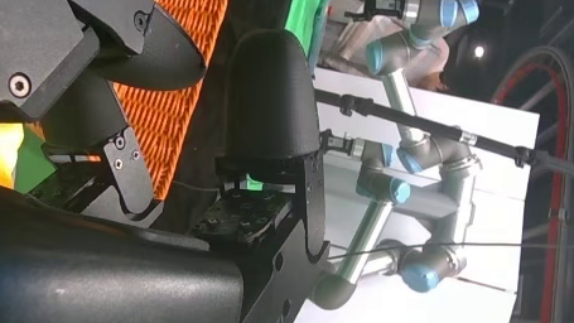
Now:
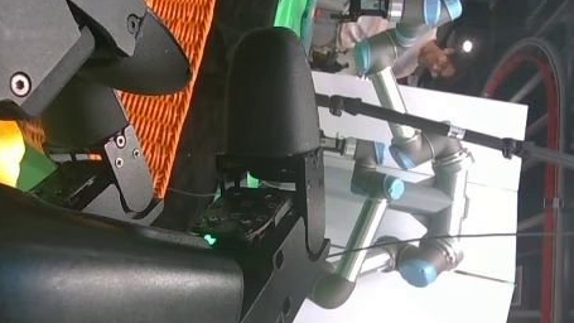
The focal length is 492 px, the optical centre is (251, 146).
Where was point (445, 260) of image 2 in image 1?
[448, 266]
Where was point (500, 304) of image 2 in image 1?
[500, 313]
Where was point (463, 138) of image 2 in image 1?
[475, 144]
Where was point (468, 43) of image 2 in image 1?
[480, 48]
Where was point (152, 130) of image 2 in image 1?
[158, 122]
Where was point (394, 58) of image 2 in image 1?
[406, 60]
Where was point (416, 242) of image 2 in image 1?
[420, 248]
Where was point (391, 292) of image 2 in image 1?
[392, 295]
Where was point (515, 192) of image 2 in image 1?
[522, 201]
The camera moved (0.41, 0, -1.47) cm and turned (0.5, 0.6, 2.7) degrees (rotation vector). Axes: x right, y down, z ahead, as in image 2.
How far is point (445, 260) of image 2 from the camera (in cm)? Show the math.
In image 1: (448, 266)
Lens distortion: small
With the camera's turn undone = (448, 266) rotated by (-0.5, -0.6, -2.7) degrees = (448, 261)
Parallax in x = 448 - 445 = 3 px, too small to triangulate
Depth ≈ 162.8 cm
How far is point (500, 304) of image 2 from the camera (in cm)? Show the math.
In image 1: (500, 313)
Lens distortion: small
With the camera's turn undone = (500, 313) rotated by (-0.5, -0.6, -2.7) degrees = (502, 305)
Parallax in x = 502 - 500 = 2 px, too small to triangulate
Depth ≈ 183.7 cm
